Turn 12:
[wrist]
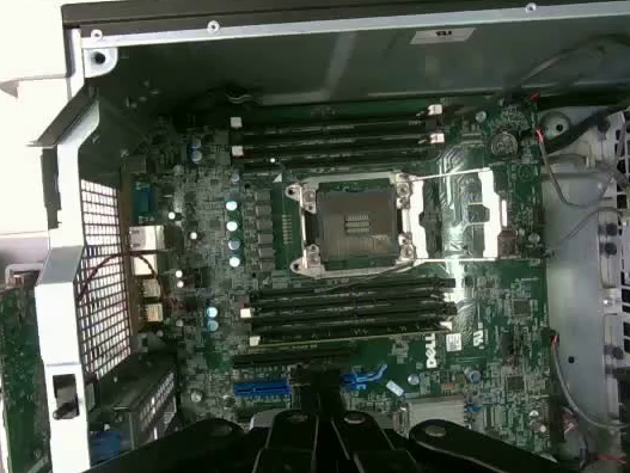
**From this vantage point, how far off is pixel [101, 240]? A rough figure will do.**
27 cm

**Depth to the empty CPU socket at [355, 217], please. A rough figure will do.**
35 cm

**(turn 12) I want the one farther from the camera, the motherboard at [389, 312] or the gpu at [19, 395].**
the motherboard

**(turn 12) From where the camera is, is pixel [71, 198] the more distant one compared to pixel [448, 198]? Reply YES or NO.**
NO

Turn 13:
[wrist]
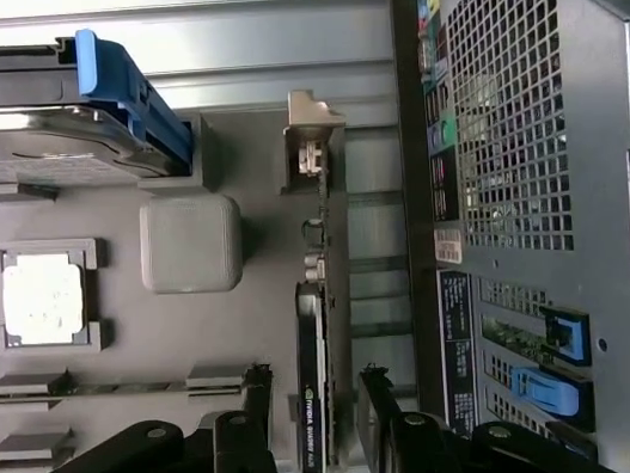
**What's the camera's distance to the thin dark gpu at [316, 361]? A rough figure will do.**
20 cm

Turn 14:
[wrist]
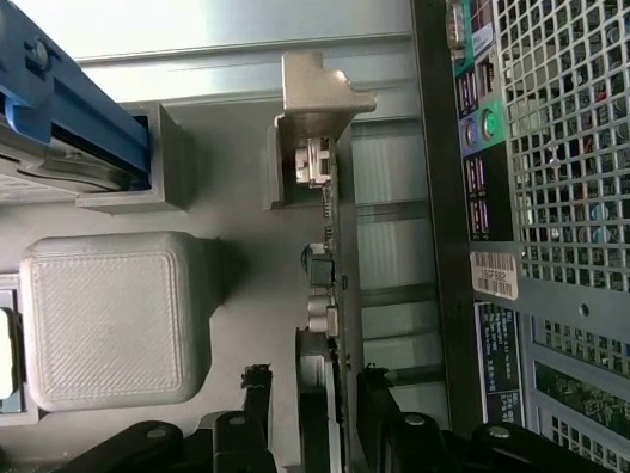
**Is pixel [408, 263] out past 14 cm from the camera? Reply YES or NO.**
YES

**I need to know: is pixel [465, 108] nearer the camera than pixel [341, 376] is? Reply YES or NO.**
NO

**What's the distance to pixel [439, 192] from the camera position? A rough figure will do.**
21 cm

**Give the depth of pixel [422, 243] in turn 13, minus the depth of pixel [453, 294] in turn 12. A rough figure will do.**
-9 cm

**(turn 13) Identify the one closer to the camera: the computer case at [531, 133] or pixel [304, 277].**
the computer case at [531, 133]

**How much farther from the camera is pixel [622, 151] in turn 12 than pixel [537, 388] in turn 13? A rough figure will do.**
20 cm

